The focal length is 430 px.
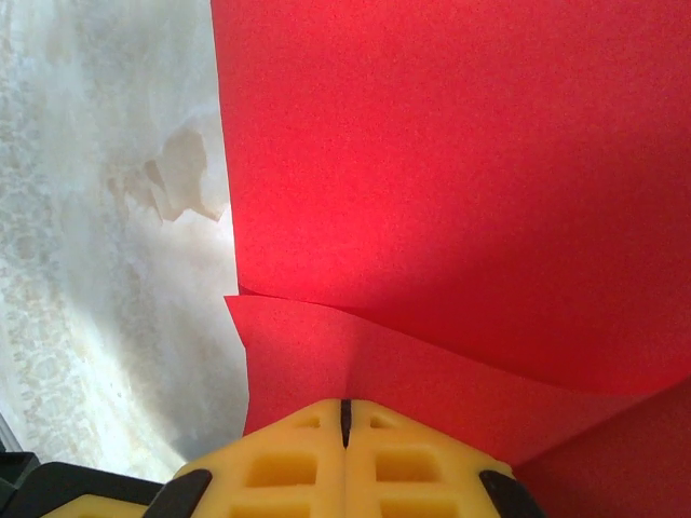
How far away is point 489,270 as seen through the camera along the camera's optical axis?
0.222 ft

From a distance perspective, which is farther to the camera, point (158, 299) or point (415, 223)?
point (158, 299)

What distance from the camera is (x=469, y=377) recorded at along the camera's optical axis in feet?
0.243

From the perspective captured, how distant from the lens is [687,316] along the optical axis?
0.052 m

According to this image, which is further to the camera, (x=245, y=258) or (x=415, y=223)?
(x=245, y=258)

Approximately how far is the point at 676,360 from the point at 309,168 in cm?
7.0

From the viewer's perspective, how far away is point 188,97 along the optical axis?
0.389 feet

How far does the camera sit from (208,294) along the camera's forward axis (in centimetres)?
13.0

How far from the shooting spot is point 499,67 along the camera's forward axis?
6.1cm

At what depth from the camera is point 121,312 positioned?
0.602ft

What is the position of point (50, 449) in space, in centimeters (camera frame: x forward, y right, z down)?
(34.9, -24.6, 15.5)

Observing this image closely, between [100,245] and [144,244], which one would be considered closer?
[144,244]

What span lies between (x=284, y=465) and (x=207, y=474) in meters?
0.014

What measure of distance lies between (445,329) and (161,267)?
0.111 meters

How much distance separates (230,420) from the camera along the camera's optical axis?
13.4 centimetres

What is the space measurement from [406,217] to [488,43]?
0.030m

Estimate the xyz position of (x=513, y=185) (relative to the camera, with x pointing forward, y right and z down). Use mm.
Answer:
(63, 25, -12)
